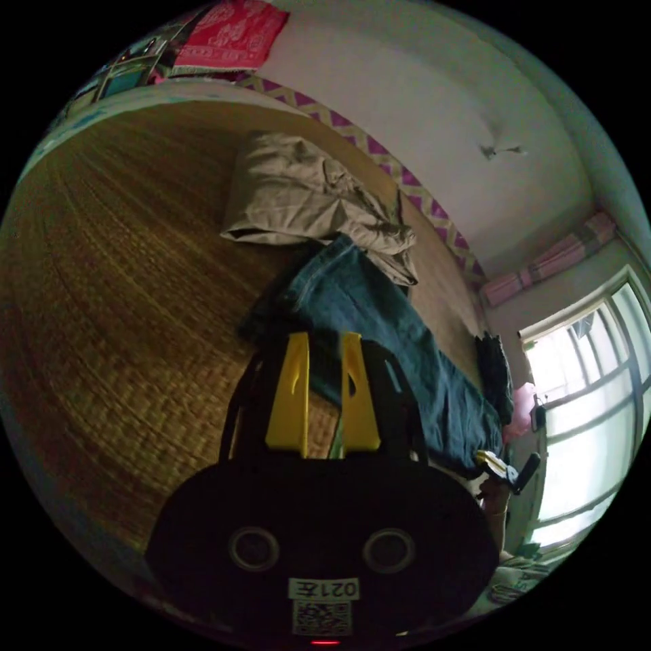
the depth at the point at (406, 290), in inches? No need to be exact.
18
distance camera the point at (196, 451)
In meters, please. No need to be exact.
0.12
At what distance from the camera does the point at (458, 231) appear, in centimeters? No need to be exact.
144
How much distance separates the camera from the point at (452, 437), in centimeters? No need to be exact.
38
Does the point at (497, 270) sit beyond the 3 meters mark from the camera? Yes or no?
no
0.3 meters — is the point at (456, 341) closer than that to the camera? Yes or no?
no
